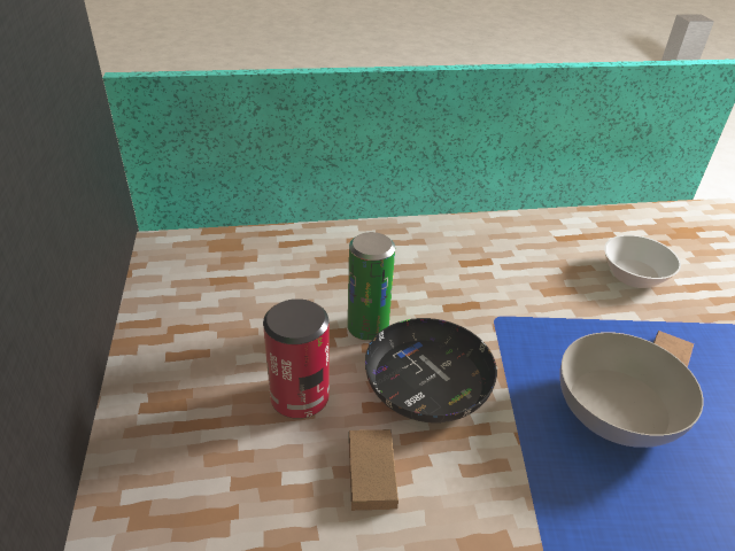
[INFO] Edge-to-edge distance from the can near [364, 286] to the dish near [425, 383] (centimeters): 1.1 centimeters
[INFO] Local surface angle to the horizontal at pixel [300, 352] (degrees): 90°
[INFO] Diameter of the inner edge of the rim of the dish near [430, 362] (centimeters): 14.6 centimeters
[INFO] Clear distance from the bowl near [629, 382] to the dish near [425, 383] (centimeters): 6.8 centimeters
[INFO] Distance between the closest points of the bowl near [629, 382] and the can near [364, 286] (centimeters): 20.8 centimeters
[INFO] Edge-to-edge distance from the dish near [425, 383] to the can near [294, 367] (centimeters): 4.2 centimeters
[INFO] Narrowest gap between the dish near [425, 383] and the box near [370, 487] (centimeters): 2.1 centimeters
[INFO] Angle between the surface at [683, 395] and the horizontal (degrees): 66°
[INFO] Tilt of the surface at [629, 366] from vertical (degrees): 40°
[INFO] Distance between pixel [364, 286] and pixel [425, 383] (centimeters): 13.2 centimeters
